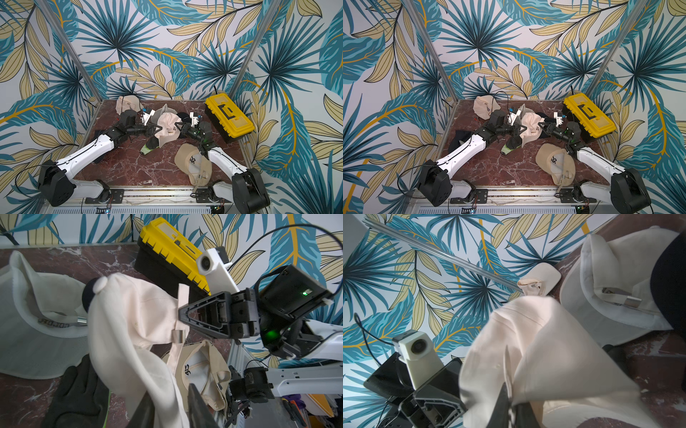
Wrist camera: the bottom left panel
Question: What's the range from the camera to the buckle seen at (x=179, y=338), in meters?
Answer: It's about 0.153 meters away.

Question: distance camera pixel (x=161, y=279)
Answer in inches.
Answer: I'd say 20.5 inches.

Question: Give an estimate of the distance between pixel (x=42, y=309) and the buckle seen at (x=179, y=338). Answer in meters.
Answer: Best guess: 0.280 meters.

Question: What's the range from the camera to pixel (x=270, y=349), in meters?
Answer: 0.231 meters or so.

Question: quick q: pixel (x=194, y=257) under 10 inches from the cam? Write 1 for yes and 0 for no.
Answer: 0

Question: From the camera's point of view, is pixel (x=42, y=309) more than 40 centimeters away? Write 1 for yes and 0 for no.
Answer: 0

